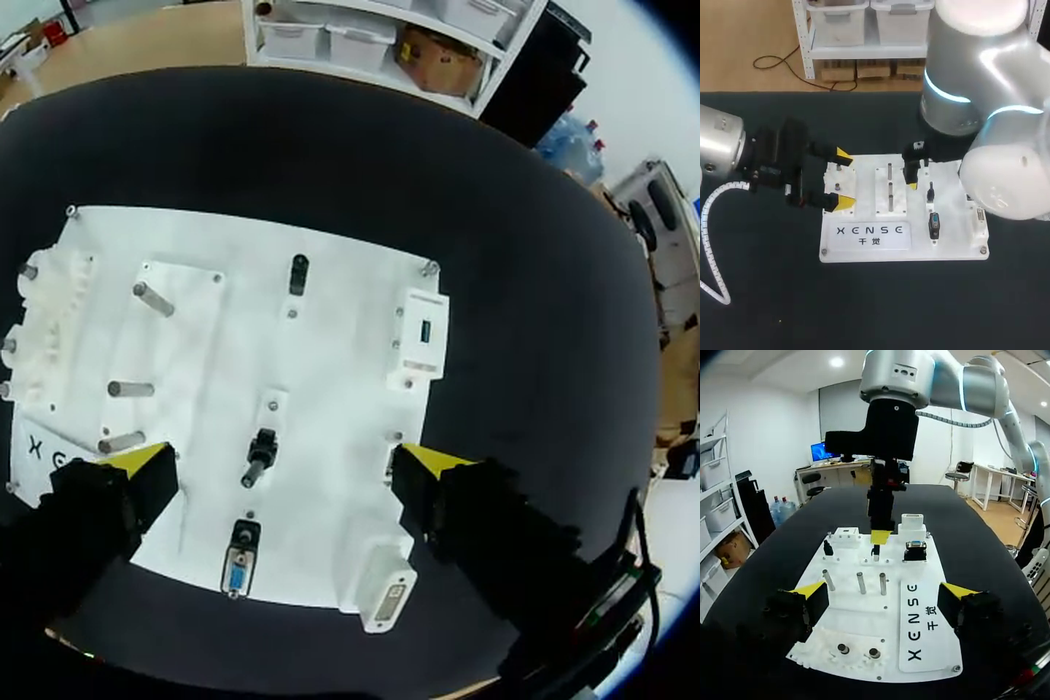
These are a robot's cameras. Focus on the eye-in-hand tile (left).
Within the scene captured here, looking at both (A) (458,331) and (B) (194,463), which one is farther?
(A) (458,331)

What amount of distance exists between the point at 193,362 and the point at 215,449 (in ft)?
0.171

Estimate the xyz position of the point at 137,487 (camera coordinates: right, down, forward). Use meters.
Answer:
(-0.060, 0.042, 0.068)

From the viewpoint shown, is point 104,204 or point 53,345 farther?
point 104,204

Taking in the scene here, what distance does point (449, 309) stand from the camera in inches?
7.99

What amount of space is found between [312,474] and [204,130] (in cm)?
27.6

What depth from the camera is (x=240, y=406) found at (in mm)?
163

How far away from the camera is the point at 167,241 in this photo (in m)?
0.167

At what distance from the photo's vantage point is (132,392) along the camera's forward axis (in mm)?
124

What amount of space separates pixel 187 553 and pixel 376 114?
0.378m

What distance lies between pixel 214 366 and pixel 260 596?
0.156m

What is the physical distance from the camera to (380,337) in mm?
184

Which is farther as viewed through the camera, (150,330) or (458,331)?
(458,331)

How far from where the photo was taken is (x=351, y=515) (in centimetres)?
16.6

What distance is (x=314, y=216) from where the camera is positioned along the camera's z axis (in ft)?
0.637

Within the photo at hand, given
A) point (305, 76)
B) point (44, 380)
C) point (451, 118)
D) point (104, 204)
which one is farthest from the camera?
point (451, 118)

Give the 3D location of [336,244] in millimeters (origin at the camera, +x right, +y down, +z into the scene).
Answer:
(-8, -67, 188)

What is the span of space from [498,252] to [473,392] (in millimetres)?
113

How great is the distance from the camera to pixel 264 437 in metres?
0.142

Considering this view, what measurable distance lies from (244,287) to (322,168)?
11.2cm

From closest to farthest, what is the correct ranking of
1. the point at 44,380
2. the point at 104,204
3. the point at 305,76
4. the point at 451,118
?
the point at 44,380, the point at 104,204, the point at 305,76, the point at 451,118

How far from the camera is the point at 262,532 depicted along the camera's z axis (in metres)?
0.155

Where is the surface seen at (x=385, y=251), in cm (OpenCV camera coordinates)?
(2.5, -6.4, 19.4)
